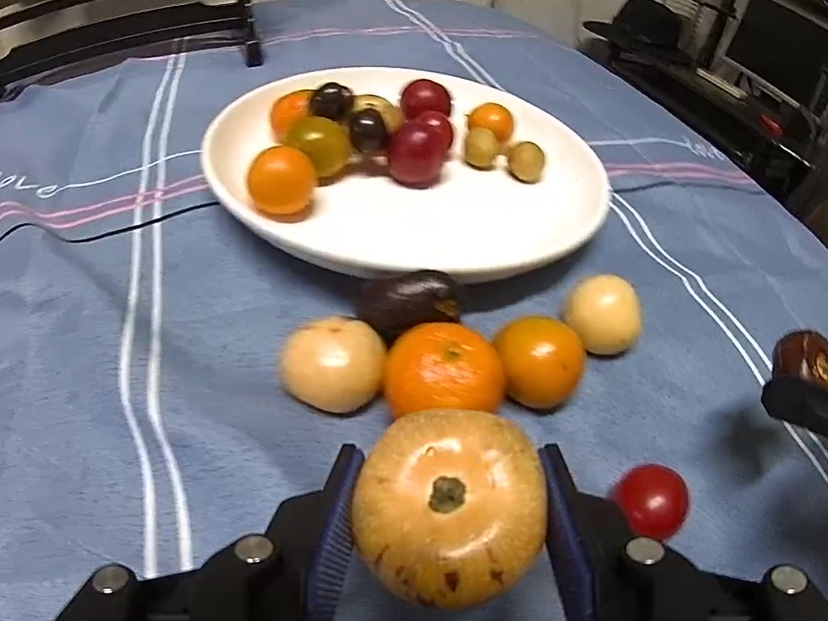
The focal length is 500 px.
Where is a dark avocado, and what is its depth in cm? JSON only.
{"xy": [391, 306], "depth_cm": 19.5}
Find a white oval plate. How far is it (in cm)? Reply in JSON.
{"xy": [481, 225], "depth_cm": 28.9}
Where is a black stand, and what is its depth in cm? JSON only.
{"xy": [130, 31], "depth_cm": 39.8}
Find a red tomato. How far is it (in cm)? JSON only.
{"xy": [651, 495], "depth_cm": 16.4}
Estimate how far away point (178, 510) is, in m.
0.151
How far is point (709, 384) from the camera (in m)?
0.236
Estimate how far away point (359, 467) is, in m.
0.108
